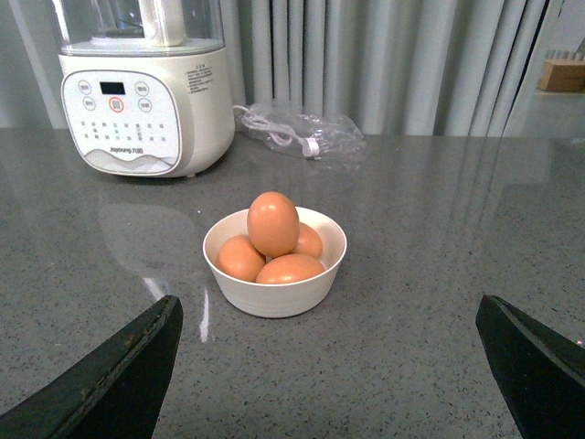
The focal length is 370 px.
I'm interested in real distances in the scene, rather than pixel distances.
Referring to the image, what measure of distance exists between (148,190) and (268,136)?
239mm

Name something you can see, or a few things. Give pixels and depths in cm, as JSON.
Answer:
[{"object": "top egg", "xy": [272, 224], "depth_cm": 27.8}, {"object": "curtain", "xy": [411, 64], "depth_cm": 66.1}, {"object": "white bowl", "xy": [275, 296], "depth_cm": 26.2}]

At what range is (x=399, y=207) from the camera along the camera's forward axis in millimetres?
452

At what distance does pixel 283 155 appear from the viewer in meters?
0.609

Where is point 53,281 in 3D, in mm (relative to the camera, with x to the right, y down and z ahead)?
(-217, 52, 326)

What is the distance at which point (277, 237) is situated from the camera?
0.922ft

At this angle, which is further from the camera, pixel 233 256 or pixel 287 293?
pixel 233 256

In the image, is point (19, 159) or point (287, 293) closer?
point (287, 293)

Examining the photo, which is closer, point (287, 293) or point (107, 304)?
point (287, 293)

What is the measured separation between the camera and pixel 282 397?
9.03 inches

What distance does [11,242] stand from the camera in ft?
1.250

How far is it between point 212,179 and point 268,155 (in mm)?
127

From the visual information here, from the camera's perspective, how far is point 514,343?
0.277ft

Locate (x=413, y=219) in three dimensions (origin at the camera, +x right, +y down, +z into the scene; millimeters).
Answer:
(140, -6, 425)

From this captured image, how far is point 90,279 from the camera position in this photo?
329 millimetres

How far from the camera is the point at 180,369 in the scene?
247 mm

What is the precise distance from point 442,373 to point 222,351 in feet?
0.500

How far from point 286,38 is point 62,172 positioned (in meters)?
0.426
